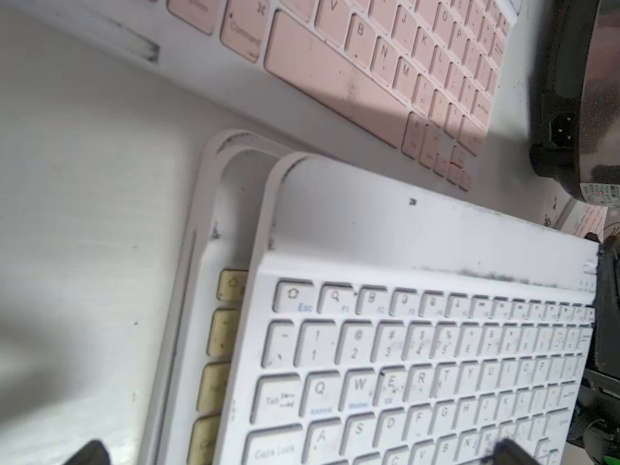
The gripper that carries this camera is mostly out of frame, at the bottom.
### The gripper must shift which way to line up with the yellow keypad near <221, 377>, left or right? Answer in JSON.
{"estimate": "left"}

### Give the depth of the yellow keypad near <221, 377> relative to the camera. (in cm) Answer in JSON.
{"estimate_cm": 12.1}

